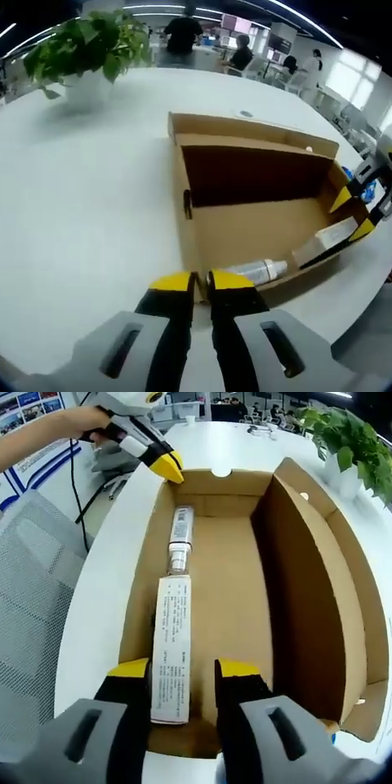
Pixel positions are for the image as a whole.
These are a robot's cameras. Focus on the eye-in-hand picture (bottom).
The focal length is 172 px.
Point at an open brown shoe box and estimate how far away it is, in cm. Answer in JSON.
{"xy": [137, 604], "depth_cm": 13.0}
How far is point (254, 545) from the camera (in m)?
0.229
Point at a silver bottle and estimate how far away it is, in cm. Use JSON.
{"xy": [179, 539], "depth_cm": 21.0}
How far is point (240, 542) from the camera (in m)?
0.234
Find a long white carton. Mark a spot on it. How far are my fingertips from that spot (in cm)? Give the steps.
Where the fingertips would meet: pixel (197, 655), depth ~ 12.8 cm
Long white carton: pixel (171, 645), depth ~ 11.5 cm
Forward = object depth - fingertip depth = 11.5 - 12.8 = -1.3 cm
Right of the fingertips ~ -1.9 cm
Down from the fingertips ~ -1.3 cm
Total distance = sqrt(forward**2 + right**2 + down**2) = sqrt((-1.3)**2 + (-1.9)**2 + (-1.3)**2) = 2.6 cm
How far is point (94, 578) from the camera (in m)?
0.237
